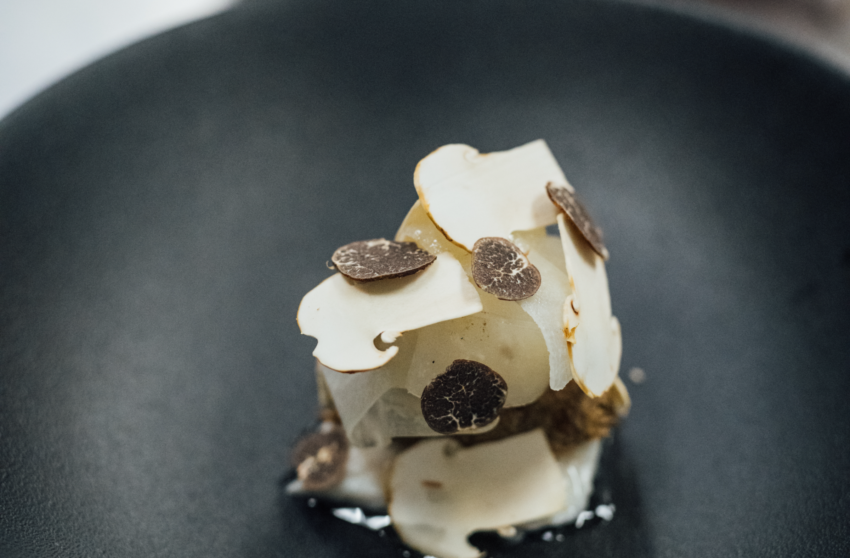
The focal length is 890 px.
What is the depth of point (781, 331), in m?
0.245
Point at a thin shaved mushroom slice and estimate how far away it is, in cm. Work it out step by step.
Position in the image: (383, 312)
Endpoints: (304, 334), (471, 283)
Size in pixels = √((471 - 304)² + (334 - 283)²) = 175 px
True size ≈ 3.7 cm
Depth = focal length · true size / size in pixels = 890 · 3.7 / 175 = 18.8 cm
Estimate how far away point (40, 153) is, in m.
0.238
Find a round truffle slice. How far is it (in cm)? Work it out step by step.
Position in the image: (380, 260)
Endpoints: (330, 260), (436, 258)
Size in pixels = √((436 - 330)² + (260 - 258)²) = 106 px
True size ≈ 2.3 cm
Depth = focal length · true size / size in pixels = 890 · 2.3 / 106 = 19.3 cm
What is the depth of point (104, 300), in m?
0.239
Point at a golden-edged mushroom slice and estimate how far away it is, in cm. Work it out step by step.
Position in the image: (590, 314)
Endpoints: (563, 213), (602, 392)
Size in pixels = √((602 - 563)² + (392 - 213)²) = 183 px
True size ≈ 4.1 cm
Depth = focal length · true size / size in pixels = 890 · 4.1 / 183 = 19.9 cm
